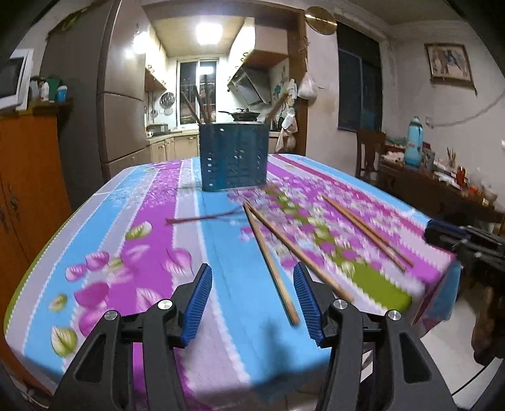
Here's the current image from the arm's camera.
Is the blue slotted holder small enough across to fit a 20 centimetres opening?
Yes
distance camera the blue slotted holder
Answer in centimetres.
36.9 centimetres
From this vantage point, how far off is the brown wooden chopstick at (369, 231) in centimetres?
26.2 centimetres
